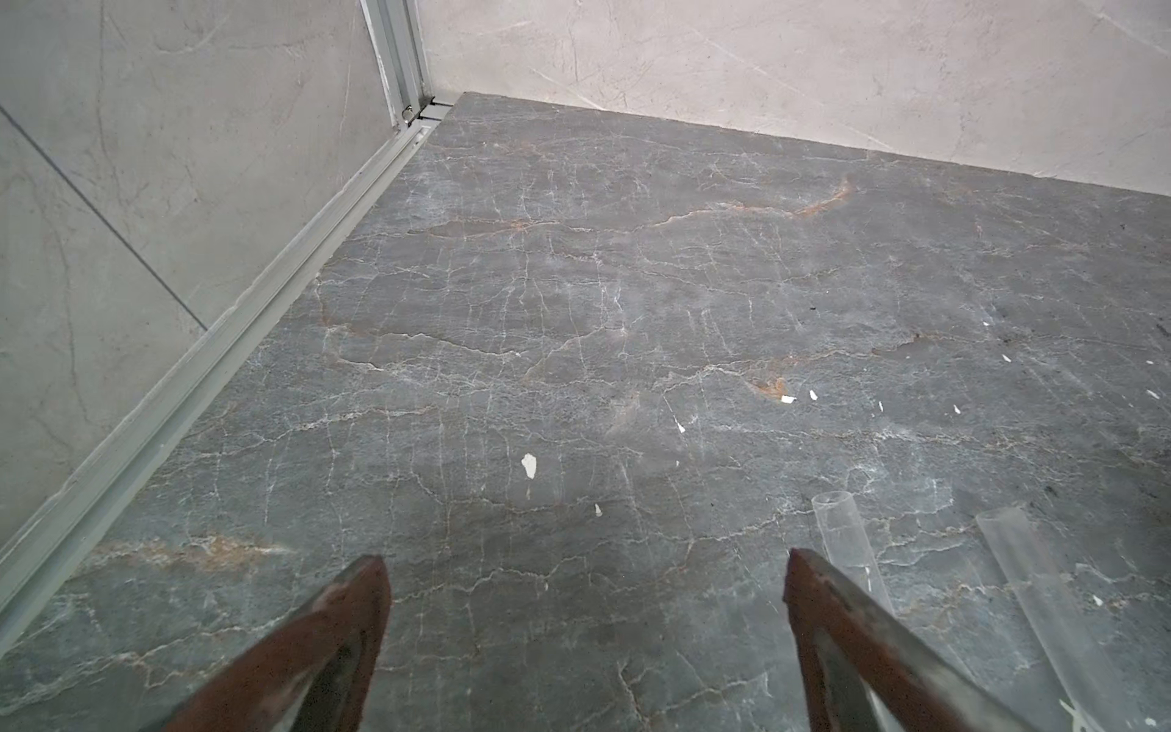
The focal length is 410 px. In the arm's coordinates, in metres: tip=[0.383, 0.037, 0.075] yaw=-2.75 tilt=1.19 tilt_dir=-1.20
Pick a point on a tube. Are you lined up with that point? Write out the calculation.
Tube: pixel (1055, 621)
Spot straight below the gripper: (576, 631)
Error right in the image ≈ 0.179 m
Error up in the image ≈ 0.004 m
Image right, in the arm's axes = (cos(yaw), sin(yaw)) = (cos(-2.75), sin(-2.75)) = (-0.924, -0.382)
Image up, in the arm's axes = (-sin(yaw), cos(yaw)) = (0.382, -0.924)
Move = error right * image right + error up * image up = 0.179 * (-0.924, -0.382) + 0.004 * (0.382, -0.924) = (-0.164, -0.072) m
Target = tip + move = (0.383, 0.037) + (-0.164, -0.072) = (0.219, -0.035) m
Distance to move = sqrt((-0.164)^2 + (-0.072)^2) = 0.179 m
Lined up (within 0.02 m)? 0.179 >= 0.02, so no
